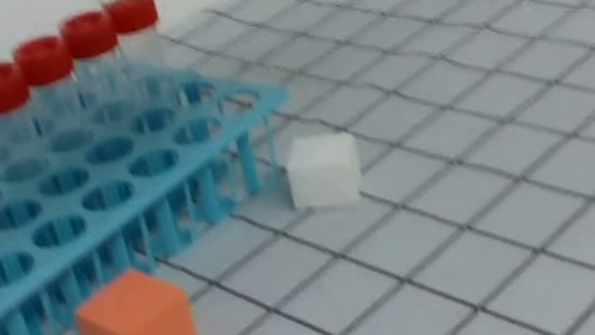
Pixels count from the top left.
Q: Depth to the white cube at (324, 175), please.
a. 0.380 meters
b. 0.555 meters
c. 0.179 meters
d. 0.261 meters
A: b. 0.555 meters
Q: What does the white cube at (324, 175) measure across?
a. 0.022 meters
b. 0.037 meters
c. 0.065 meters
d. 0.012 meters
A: b. 0.037 meters
